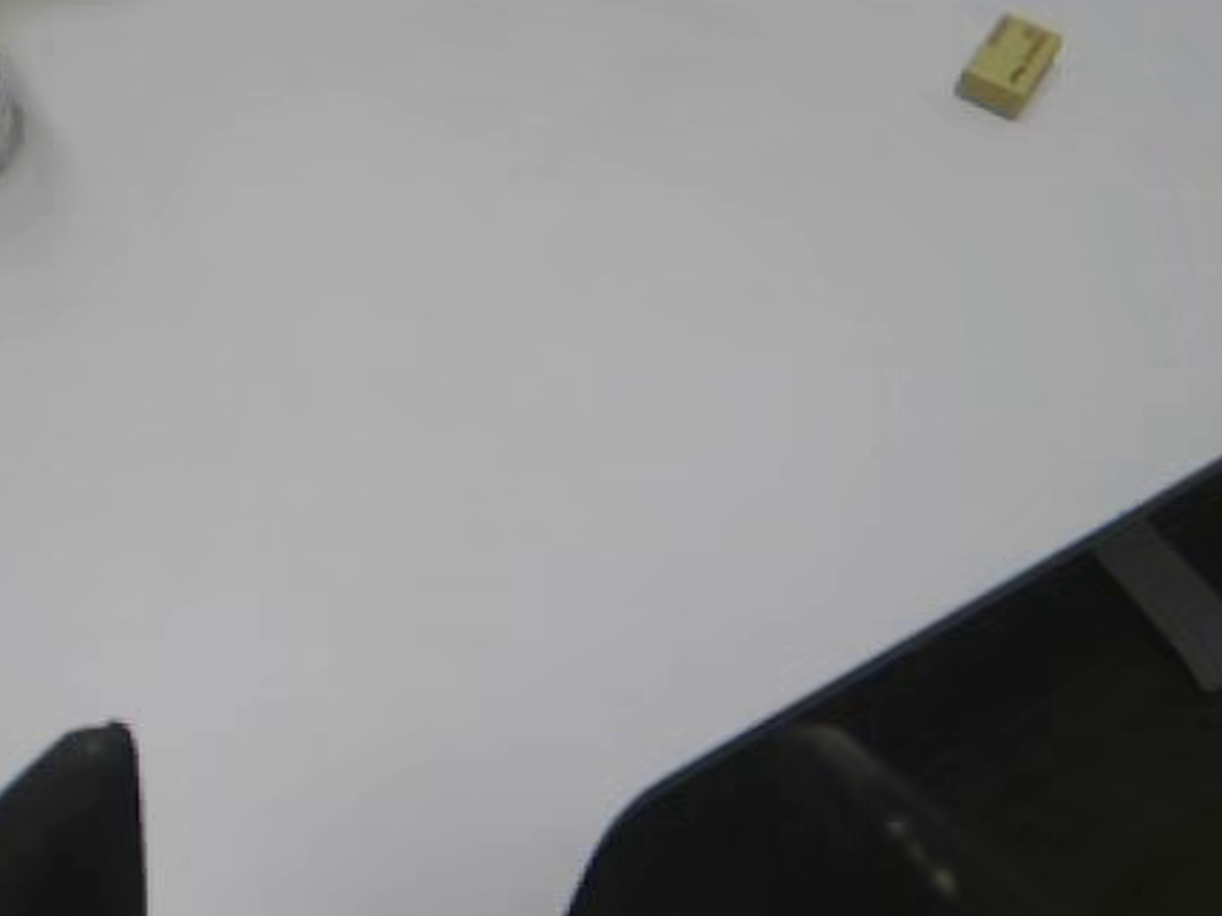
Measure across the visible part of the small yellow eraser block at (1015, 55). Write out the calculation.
Real size ≈ 3.1 cm
Endpoints: (984, 107), (1033, 27)
Size in the image = √((1033 − 984)² + (107 − 27)²) = 94 px
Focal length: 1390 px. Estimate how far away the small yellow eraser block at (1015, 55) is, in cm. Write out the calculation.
Distance = focal length × real size / size in the image = 1390 × 3.1 / 94 = 45.8 cm
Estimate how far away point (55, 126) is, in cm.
45.2
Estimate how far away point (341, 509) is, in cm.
37.8
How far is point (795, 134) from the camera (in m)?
0.444
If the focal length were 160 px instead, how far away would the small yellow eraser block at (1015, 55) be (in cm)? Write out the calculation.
Distance = focal length × real size / size in the image = 160 × 3.1 / 94 = 5.3 cm
